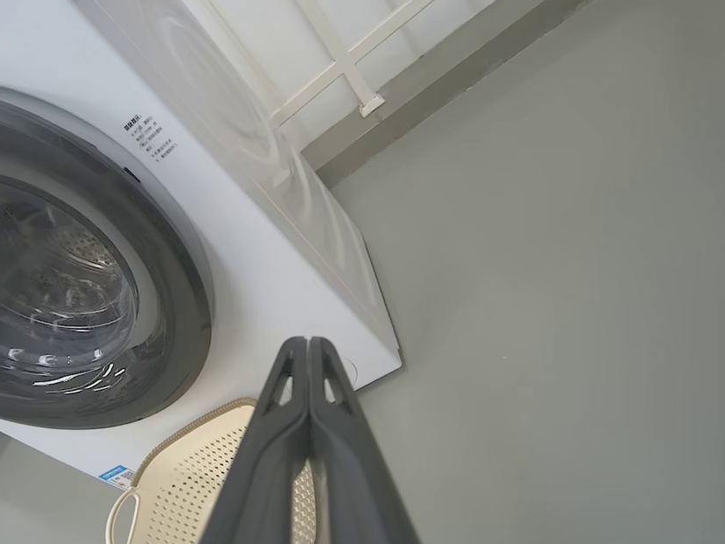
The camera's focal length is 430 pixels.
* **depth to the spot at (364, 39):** 109 cm
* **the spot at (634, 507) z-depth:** 40 cm
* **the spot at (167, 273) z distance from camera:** 42 cm
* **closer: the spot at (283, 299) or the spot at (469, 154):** the spot at (283, 299)
